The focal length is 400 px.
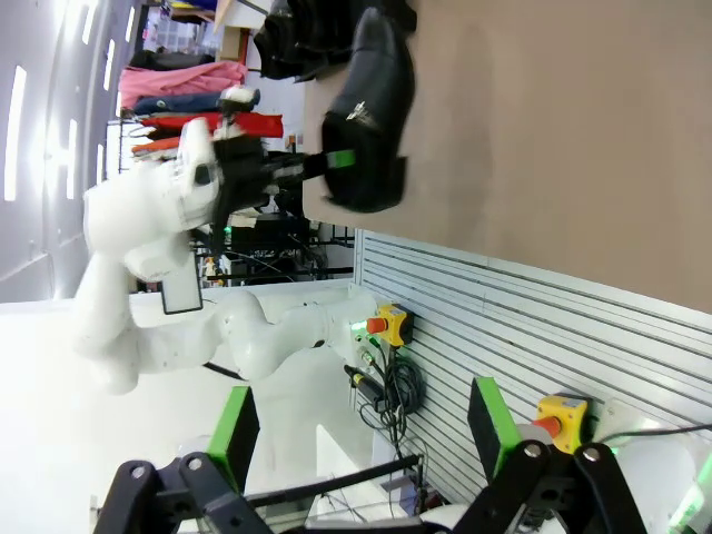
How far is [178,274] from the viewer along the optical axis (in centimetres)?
116.9

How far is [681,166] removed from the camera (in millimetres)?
279

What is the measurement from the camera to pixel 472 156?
544mm

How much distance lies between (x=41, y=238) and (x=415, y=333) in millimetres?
4575

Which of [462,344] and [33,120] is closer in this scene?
[462,344]

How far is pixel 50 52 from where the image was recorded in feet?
10.268

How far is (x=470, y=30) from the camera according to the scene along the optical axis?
50.4 cm

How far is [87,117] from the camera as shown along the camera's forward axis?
429.2 cm

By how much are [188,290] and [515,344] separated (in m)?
0.945

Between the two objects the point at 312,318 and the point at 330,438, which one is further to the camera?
the point at 330,438

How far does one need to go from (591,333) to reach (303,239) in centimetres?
292.8

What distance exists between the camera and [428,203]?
642mm

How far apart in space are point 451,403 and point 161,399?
0.847m

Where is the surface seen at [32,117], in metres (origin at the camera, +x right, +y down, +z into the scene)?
(-3.455, -1.707, 3.110)

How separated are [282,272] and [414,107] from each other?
9.932 feet

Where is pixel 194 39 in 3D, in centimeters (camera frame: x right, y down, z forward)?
(-235.9, -350.6, 495.2)

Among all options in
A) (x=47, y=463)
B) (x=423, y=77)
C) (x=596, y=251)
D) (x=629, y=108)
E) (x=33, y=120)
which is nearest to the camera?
(x=629, y=108)

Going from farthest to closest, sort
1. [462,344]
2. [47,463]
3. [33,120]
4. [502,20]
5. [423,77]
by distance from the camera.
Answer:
[33,120] → [47,463] → [462,344] → [423,77] → [502,20]

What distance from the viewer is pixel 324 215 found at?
1015 mm

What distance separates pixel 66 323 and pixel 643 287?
1279 millimetres

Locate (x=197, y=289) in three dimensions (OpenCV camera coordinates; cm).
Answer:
(-48.0, 4.4, 118.4)

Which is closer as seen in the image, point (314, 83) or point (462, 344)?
point (462, 344)

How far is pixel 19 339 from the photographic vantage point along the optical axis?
0.880 metres
